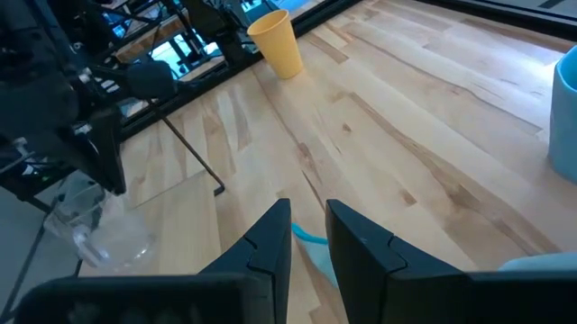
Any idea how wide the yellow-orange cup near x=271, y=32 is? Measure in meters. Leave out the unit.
0.067

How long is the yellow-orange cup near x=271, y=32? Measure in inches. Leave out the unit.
4.8

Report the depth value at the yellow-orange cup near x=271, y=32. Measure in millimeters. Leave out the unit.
512

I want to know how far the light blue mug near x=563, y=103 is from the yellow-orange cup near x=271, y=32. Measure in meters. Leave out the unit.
0.418

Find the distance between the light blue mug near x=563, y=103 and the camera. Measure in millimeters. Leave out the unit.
217

